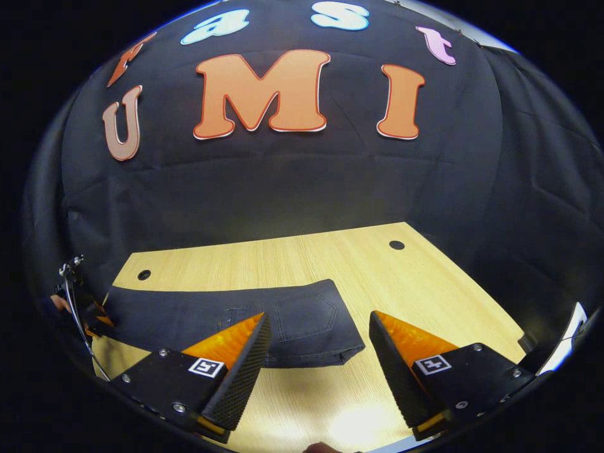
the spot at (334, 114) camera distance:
46 centimeters
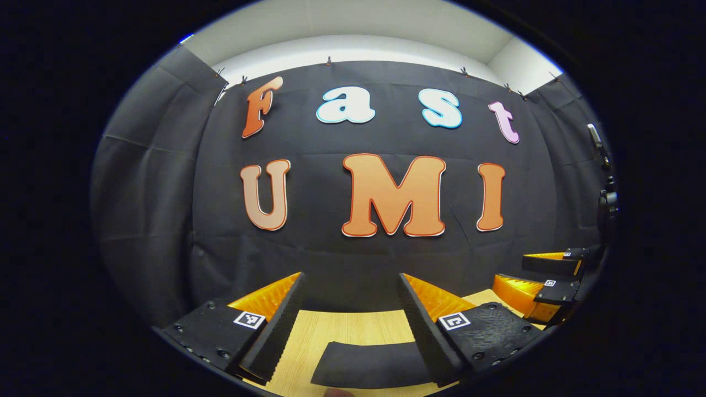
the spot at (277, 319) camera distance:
7 centimeters
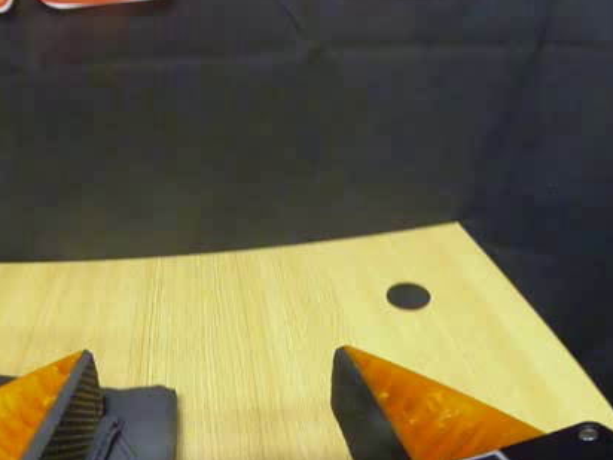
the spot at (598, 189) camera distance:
67 centimeters
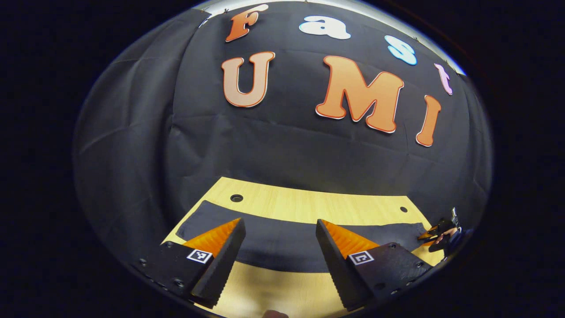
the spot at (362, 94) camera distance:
43 centimeters
